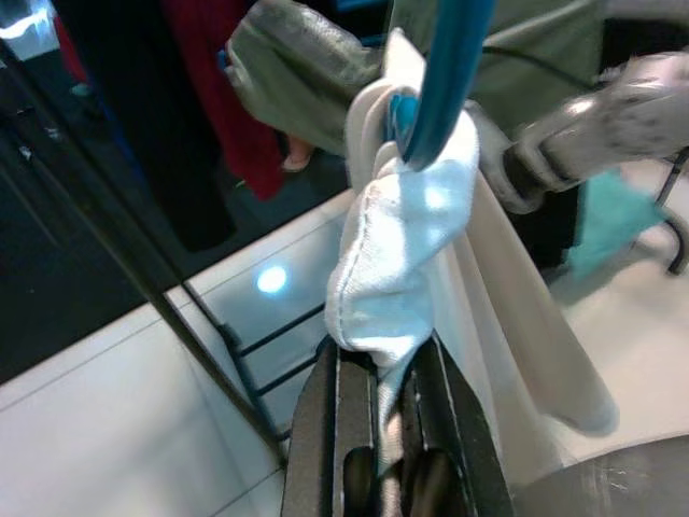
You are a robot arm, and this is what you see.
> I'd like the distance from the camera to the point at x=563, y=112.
13.0 in.
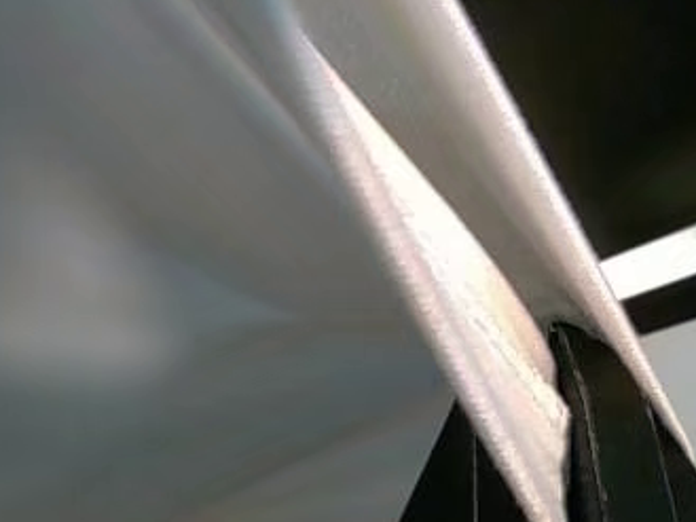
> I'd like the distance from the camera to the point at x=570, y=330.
3.6 in.
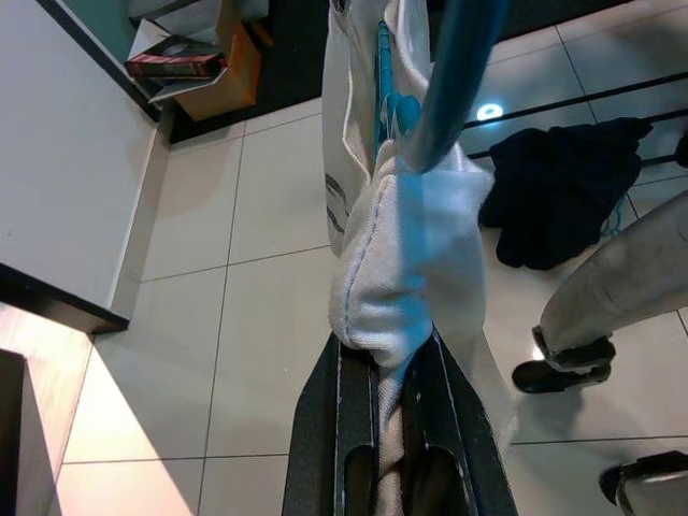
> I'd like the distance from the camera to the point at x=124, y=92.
55.6 in.
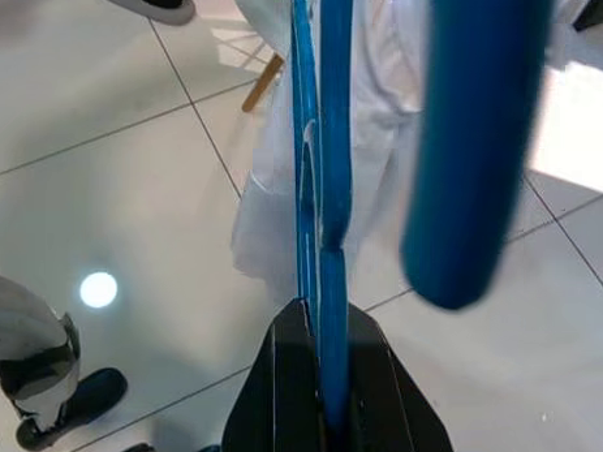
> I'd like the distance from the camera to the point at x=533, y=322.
34.2 in.
